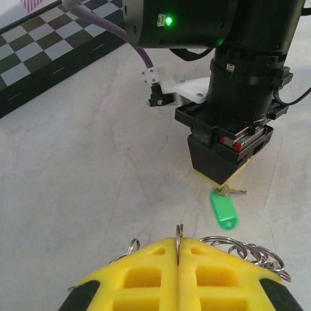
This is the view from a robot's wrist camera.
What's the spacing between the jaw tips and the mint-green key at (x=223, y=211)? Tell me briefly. The mint-green key at (x=223, y=211) lies roughly 19.4 cm from the fingertips.
